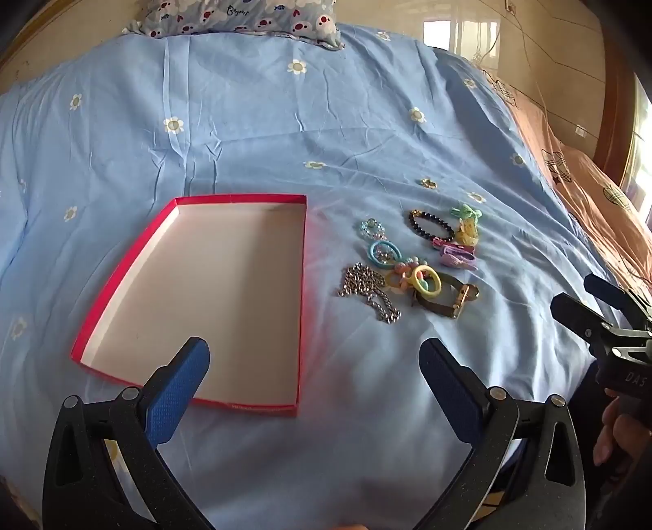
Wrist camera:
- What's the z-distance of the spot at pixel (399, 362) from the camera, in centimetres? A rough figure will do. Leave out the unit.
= 18
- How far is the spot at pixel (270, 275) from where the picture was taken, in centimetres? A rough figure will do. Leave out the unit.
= 26
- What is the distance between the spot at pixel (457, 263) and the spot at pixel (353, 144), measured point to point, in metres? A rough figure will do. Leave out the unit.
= 0.38
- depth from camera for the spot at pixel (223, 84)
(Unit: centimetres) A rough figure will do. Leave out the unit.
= 43
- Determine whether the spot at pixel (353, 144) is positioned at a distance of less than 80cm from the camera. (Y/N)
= Y
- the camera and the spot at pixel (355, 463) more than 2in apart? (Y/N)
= Y
